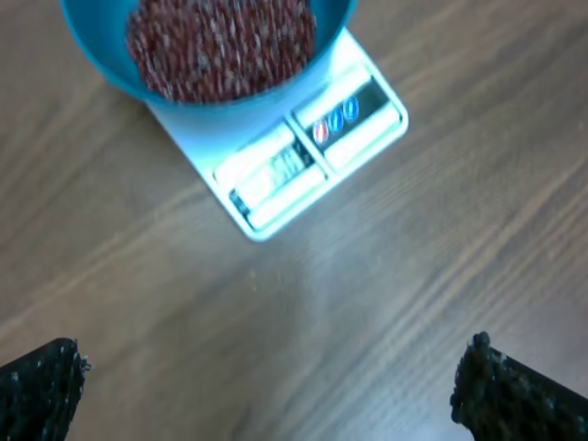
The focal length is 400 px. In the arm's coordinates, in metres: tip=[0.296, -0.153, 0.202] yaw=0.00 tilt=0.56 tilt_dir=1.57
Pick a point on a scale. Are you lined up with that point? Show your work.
Scale: pixel (299, 161)
Going straight down, the gripper lands at: (273, 294)
Offset right in the picture ≈ 0.018 m
Offset up in the picture ≈ 0.099 m
Picture right, in the arm's axes = (cos(yaw), sin(yaw)) = (cos(0.00), sin(0.00)) = (1.000, 0.000)
Picture up, in the arm's axes = (-sin(yaw), cos(yaw)) = (0.000, 1.000)
Move = offset right · picture right + offset up · picture up = 0.018 · (1.000, 0.000) + 0.099 · (0.000, 1.000) = (0.018, 0.099) m
Goal = tip + move = (0.296, -0.153) + (0.018, 0.099) = (0.314, -0.054) m
Distance to move = √(0.018² + 0.099²) = 0.101 m
Lined up (within 0.02 m)? 0.101 ≥ 0.02, so no
